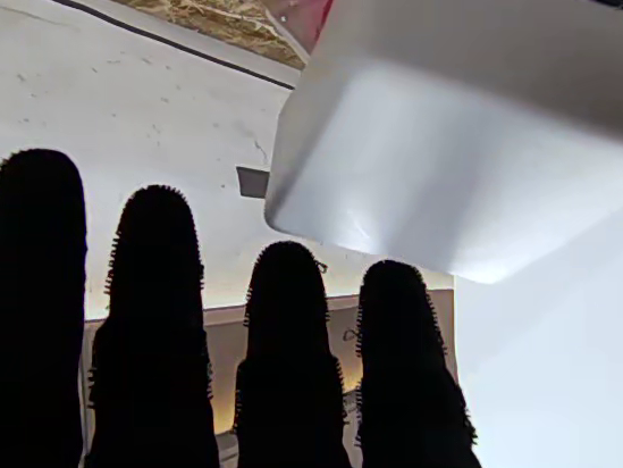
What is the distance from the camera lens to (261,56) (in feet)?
2.821

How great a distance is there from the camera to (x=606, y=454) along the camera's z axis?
1.246 meters

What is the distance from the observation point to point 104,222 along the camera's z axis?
21.82 inches

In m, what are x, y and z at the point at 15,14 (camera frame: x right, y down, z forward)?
(-0.275, -0.204, 0.561)

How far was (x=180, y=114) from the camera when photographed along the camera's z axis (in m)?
0.675

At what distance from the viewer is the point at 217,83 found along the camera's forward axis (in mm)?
743

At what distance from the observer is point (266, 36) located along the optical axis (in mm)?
797

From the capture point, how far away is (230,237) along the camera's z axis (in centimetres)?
66.5

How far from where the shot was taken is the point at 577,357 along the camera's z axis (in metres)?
1.288

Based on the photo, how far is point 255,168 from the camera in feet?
2.423

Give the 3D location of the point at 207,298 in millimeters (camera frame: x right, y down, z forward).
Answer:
(-104, 63, 615)
